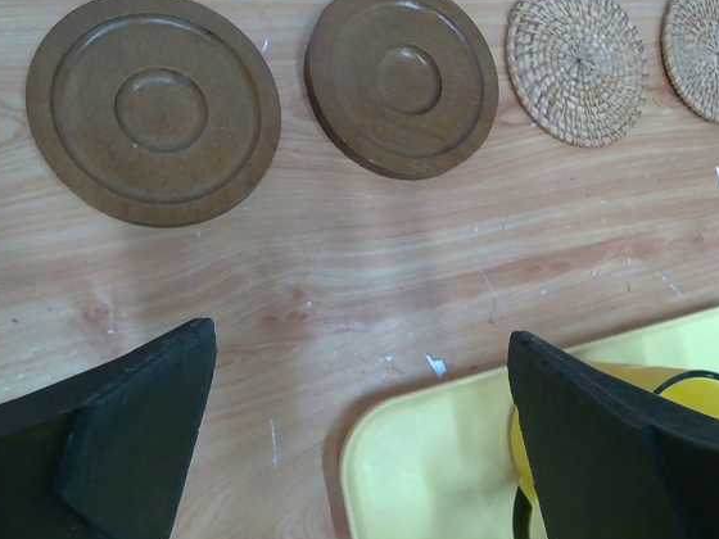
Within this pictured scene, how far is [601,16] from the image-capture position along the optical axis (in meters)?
0.320

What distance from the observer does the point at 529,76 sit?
0.299 m

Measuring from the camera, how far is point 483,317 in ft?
0.922

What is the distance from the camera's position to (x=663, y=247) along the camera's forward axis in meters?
0.325

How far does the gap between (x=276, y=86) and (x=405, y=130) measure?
0.230 feet

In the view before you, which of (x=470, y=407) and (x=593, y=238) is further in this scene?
(x=593, y=238)

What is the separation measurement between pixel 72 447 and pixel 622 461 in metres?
0.089

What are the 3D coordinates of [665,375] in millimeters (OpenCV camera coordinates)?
(131, 45, 211)

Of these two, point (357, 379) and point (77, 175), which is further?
point (357, 379)

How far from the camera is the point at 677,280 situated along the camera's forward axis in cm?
32.6

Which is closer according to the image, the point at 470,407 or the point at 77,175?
the point at 77,175

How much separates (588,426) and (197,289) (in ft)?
0.617

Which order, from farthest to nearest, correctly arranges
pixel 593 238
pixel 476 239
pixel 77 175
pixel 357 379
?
pixel 593 238
pixel 476 239
pixel 357 379
pixel 77 175

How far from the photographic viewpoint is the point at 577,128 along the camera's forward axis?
1.005 ft

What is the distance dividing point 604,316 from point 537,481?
21.5 centimetres

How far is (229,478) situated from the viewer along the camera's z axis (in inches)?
9.21

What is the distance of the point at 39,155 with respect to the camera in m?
0.222

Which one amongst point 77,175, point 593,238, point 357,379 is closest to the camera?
point 77,175

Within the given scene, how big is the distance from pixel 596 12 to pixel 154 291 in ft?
1.034

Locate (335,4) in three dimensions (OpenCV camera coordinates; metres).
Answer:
(-0.012, -0.138, 0.261)

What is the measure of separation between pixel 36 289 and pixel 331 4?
0.198 metres

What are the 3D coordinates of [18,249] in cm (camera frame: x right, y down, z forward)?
(-14.8, -0.9, 21.7)

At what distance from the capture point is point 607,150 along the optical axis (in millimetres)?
319
